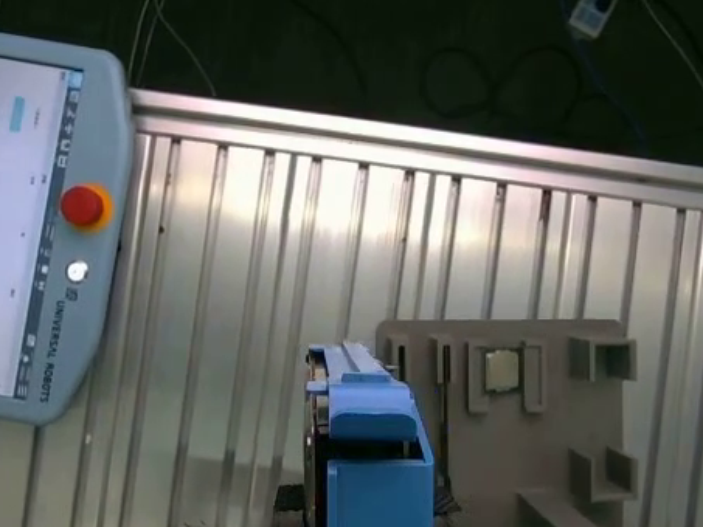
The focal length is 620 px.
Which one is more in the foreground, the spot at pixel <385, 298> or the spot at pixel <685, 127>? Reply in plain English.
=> The spot at pixel <385, 298> sits closer.
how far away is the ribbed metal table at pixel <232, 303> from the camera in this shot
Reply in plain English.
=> 51.1 centimetres or so.
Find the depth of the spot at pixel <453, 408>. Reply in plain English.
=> It's 51.3 centimetres away.
